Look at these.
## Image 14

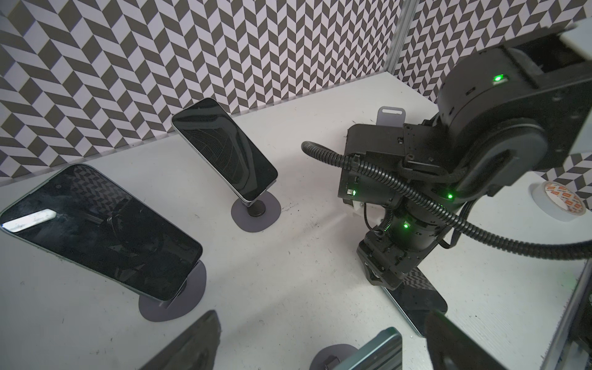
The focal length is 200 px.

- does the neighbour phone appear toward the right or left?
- right
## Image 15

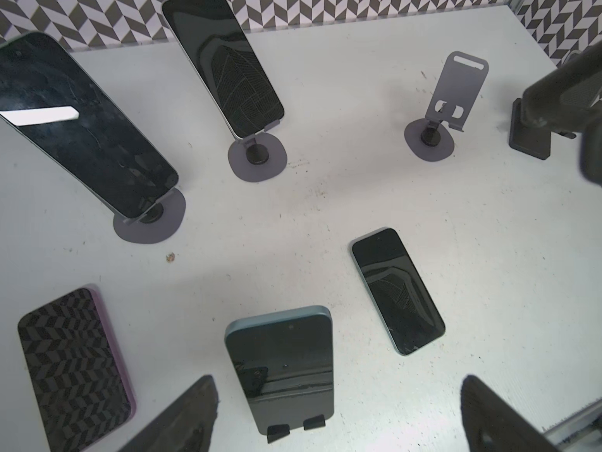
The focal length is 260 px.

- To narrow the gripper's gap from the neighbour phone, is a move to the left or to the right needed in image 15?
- left
